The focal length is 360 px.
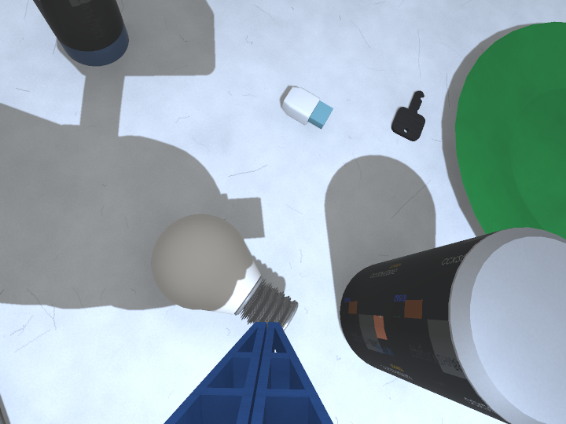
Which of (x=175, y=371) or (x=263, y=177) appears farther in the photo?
(x=263, y=177)

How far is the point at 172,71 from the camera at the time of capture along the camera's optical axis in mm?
250

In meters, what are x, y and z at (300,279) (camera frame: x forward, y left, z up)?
(0.227, -0.011, -0.043)

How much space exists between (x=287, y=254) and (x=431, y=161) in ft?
0.429

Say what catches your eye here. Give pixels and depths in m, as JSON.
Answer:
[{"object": "can", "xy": [470, 323], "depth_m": 0.109}, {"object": "plug", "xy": [306, 107], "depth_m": 0.243}, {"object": "bulb", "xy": [215, 272], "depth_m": 0.173}, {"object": "key", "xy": [409, 119], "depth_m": 0.267}]

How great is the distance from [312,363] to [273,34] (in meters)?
0.234

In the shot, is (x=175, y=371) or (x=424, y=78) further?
(x=424, y=78)

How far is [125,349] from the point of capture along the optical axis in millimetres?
202

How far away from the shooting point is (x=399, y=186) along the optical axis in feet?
0.836

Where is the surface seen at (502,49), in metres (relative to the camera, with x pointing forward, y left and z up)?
(0.282, -0.174, 0.129)

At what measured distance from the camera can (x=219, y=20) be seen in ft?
0.873

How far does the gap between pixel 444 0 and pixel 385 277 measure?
26.8 centimetres

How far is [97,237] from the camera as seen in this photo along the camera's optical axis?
0.214 m

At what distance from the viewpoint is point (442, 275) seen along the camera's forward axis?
0.125 m

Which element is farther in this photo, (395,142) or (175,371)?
(395,142)

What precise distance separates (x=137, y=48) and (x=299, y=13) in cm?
12.6

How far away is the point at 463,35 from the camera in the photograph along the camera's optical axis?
0.300 metres

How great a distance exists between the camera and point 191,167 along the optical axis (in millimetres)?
234
